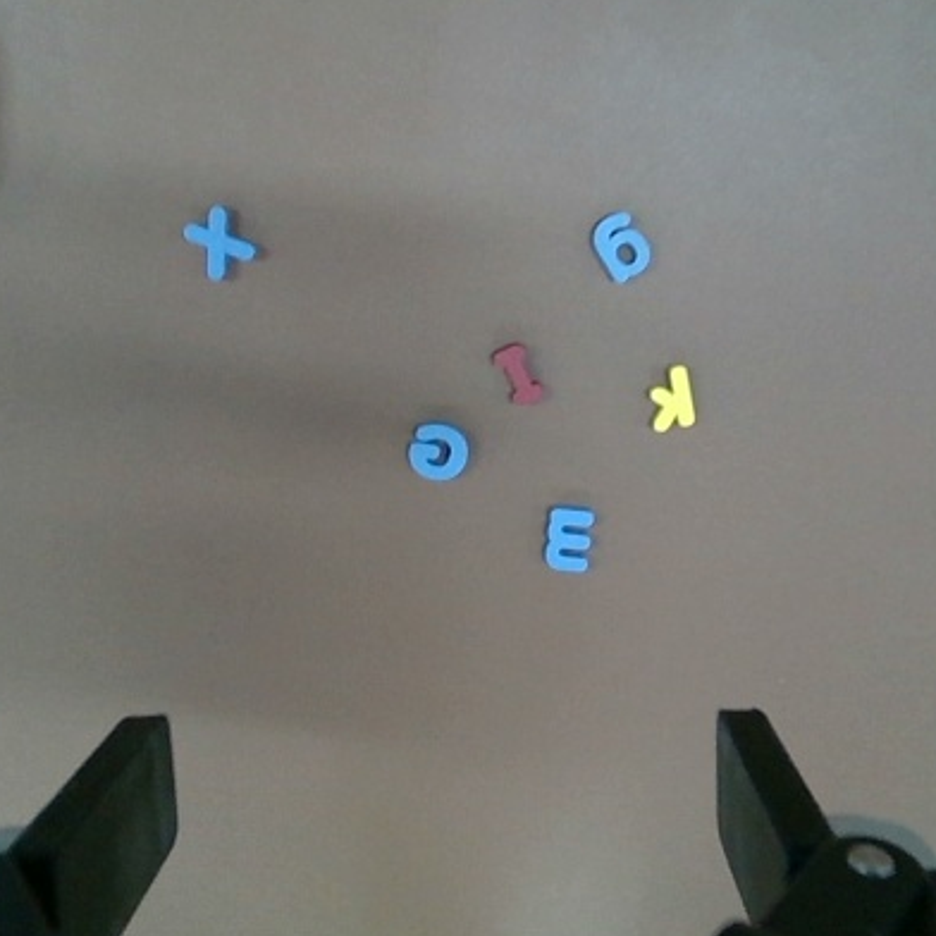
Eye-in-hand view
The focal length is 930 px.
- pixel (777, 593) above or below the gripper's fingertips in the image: above
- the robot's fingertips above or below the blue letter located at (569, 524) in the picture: below
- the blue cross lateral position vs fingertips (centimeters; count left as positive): 13.9
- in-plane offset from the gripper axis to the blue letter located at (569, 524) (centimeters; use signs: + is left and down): -4.7, 5.3
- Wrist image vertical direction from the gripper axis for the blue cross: up
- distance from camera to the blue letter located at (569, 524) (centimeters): 50.8
